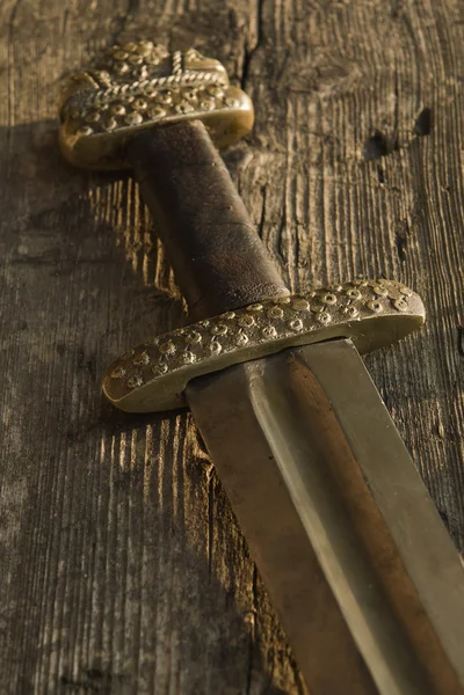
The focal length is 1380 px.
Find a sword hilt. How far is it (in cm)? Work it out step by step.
Pixel: (207, 226)
Opposite edges: (109, 49), (276, 351)
Size in the image = sqrt((276 - 109)^2 + (351 - 49)^2) = 345 px
Actual size ≈ 12.3 cm
Depth = focal length * actual size / size in the image = 1380 * 12.3 / 345 = 49.2 cm
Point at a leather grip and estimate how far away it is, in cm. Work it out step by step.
Pixel: (202, 220)
Opposite edges: (158, 127), (241, 306)
Size in the image = sqrt((241 - 158)^2 + (306 - 127)^2) = 197 px
Actual size ≈ 7.0 cm
Depth = focal length * actual size / size in the image = 1380 * 7.0 / 197 = 49.0 cm
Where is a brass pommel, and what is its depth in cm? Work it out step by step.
Pixel: (145, 101)
Opposite edges: (59, 115), (240, 89)
Size in the image = sqrt((240 - 59)^2 + (115 - 89)^2) = 183 px
Actual size ≈ 7.0 cm
Depth = focal length * actual size / size in the image = 1380 * 7.0 / 183 = 52.8 cm
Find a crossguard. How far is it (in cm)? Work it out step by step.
Pixel: (261, 338)
Opposite edges: (103, 382), (417, 294)
Size in the image = sqrt((417 - 103)^2 + (382 - 294)^2) = 326 px
Actual size ≈ 10.8 cm
Depth = focal length * actual size / size in the image = 1380 * 10.8 / 326 = 45.7 cm
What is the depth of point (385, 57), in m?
0.600
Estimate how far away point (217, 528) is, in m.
0.458
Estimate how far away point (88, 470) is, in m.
0.473
